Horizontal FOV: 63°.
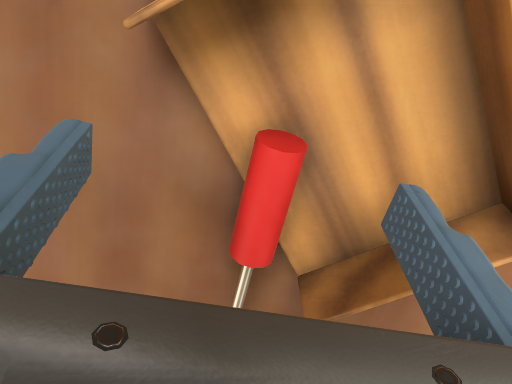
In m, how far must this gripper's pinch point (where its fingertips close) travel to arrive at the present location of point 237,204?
0.05

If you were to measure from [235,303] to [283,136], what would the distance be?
0.09m

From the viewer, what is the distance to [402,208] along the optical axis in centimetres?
14.9

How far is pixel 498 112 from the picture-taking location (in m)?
0.16

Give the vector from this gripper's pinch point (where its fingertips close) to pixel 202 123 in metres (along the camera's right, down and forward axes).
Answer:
(-0.021, -0.025, 0.029)

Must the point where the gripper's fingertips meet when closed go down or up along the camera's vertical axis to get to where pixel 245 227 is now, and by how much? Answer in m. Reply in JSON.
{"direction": "down", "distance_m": 0.021}

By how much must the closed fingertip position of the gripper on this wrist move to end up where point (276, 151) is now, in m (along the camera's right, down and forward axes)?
(0.011, -0.010, 0.009)

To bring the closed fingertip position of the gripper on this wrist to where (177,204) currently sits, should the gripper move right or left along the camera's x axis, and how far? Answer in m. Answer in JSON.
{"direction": "left", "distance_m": 0.036}

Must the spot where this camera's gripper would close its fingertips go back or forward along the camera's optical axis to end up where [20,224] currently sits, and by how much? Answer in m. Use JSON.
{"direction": "back", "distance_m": 0.058}

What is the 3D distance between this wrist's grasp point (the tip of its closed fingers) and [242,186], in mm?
46

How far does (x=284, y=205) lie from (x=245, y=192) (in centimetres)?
1.8

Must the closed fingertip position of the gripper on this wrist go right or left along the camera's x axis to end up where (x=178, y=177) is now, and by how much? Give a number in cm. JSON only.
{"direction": "left", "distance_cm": 3.4}

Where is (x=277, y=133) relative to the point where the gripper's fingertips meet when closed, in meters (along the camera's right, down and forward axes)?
(0.012, -0.019, 0.023)

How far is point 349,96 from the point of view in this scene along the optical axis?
0.566 feet

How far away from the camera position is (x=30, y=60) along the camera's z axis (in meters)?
0.17

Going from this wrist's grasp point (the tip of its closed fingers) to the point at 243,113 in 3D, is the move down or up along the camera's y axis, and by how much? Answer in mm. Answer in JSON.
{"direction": "up", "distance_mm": 28}

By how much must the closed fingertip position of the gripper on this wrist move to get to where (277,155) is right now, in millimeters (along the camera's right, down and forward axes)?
(11, -9, 9)

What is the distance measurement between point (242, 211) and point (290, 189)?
24 millimetres

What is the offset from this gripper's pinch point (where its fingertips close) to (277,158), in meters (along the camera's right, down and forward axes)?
(0.011, -0.008, 0.010)

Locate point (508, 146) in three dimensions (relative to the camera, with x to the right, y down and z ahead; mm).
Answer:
(101, -18, 166)
